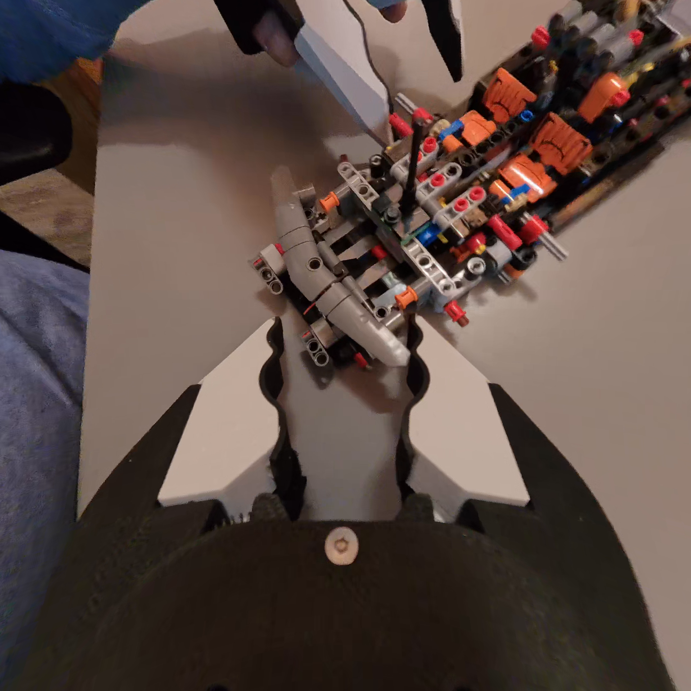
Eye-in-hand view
> Guess how far pixel (x=670, y=57) is from the lens.
a. 0.075 meters
b. 0.126 meters
b
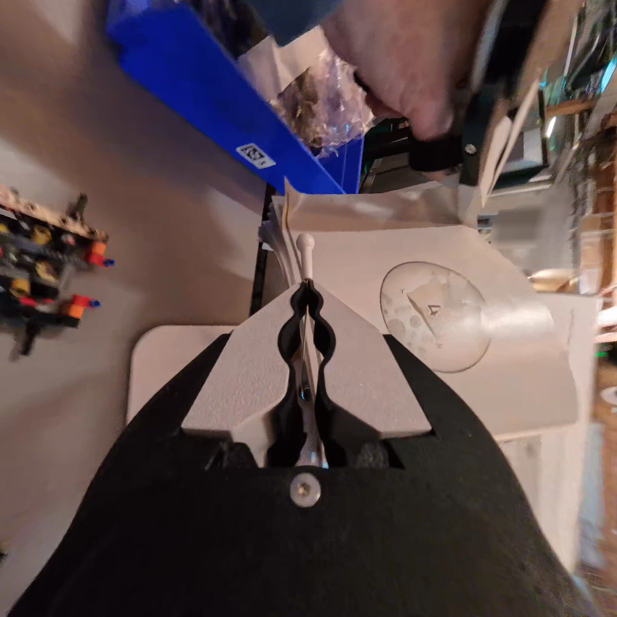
> Guess how far pixel (x=13, y=268) is from the lens.
a. 0.099 meters
b. 0.260 meters
c. 0.422 meters
d. 0.160 meters
d
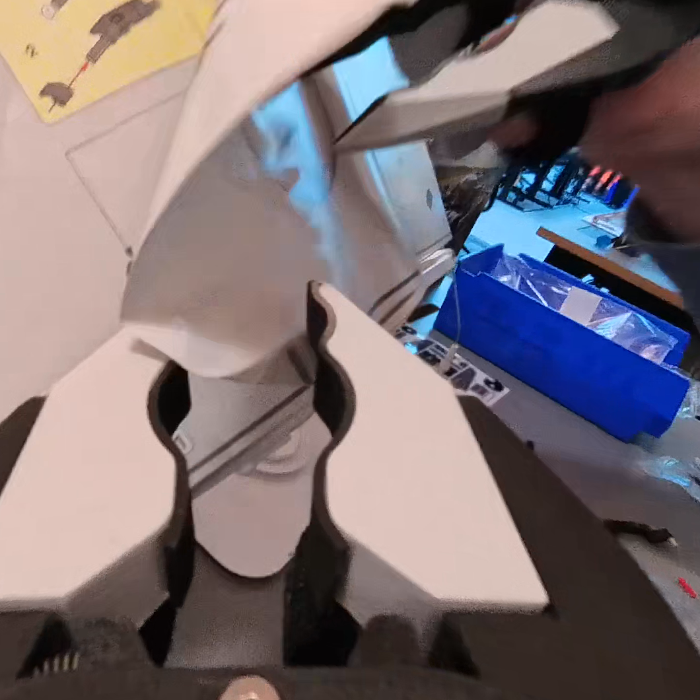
> Guess how far pixel (x=669, y=127) is from the lens.
a. 0.266 meters
b. 0.156 meters
a
